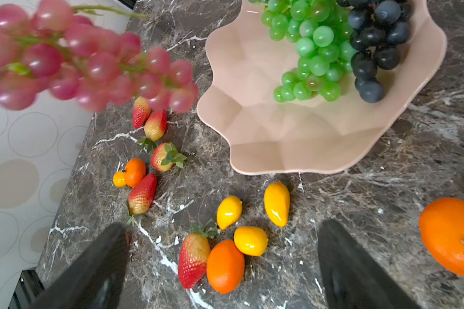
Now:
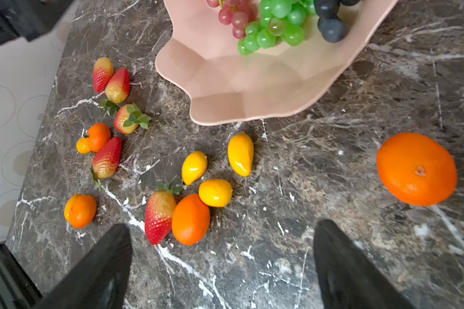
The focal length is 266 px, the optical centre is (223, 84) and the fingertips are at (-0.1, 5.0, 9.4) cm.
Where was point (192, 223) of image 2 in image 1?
[228, 270]
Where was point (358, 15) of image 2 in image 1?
[395, 78]
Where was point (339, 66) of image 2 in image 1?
[379, 127]
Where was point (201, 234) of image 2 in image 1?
[236, 282]
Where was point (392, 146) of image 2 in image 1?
[435, 211]
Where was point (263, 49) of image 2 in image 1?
[299, 101]
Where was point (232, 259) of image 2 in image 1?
out of view
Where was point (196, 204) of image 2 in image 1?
[231, 251]
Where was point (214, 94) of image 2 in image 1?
[252, 142]
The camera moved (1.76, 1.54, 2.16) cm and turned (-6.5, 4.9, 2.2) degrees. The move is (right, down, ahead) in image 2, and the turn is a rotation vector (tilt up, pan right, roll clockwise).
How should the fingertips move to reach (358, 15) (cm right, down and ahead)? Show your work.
Same point in image 1: (395, 78)
Lens distortion: small, but non-square pixels can throw off triangulation
Depth: about 20.3 cm
Right of the camera: about 10.3 cm
Down from the camera: about -5.0 cm
From the fingertips = (right, down, depth) - fingertips = (10.3, -5.0, 20.3) - (-0.1, 5.0, 9.4) = (10.4, -10.0, 10.9) cm
Between the fingers? no
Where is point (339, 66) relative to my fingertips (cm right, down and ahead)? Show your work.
Same point in image 1: (379, 127)
Lens distortion: small, but non-square pixels can throw off triangulation
Depth: about 18.9 cm
Right of the camera = (x - centre x) * depth / focal length = (339 - 223) * 18.9 / 266 = 8.2 cm
Down from the camera = (y - centre y) * depth / focal length = (66 - 84) * 18.9 / 266 = -1.3 cm
From the fingertips = (right, down, depth) - fingertips = (8.2, -1.3, 18.9) - (-0.1, 5.0, 9.4) = (8.3, -6.3, 9.5) cm
Between the fingers? no
